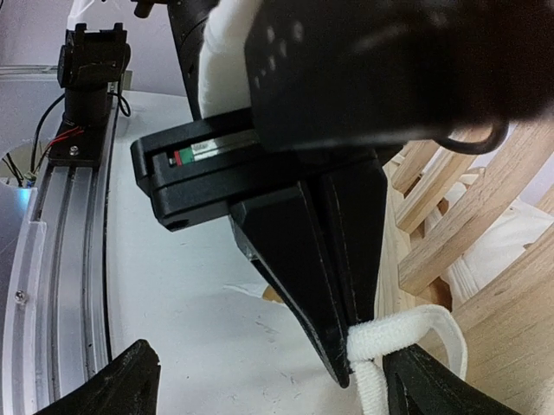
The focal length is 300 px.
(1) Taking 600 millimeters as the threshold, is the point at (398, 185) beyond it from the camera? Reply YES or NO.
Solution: NO
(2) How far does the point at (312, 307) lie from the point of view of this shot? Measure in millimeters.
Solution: 87 millimeters.
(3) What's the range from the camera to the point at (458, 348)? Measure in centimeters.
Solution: The depth is 9.0 centimeters.
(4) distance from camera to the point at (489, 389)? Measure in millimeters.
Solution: Its depth is about 80 millimeters.
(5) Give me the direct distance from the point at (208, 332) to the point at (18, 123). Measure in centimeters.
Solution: Approximately 40.1 centimeters.
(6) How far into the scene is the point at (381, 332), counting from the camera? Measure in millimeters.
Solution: Maybe 86 millimeters.
